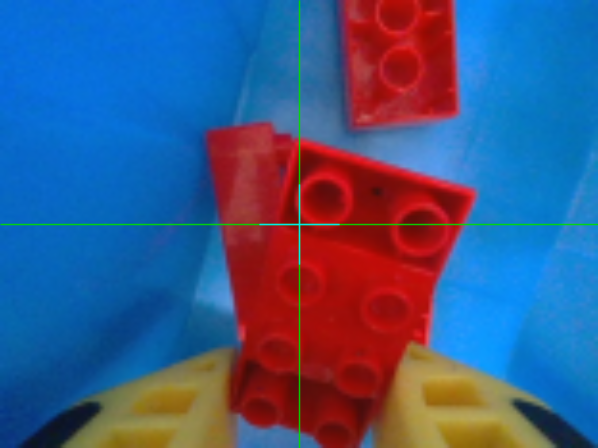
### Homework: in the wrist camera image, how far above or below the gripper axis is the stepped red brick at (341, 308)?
Approximately 27 millimeters up.

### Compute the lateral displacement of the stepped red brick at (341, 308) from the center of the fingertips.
I'd say 7 millimeters right.

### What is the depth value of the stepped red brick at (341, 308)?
Roughly 70 millimeters.

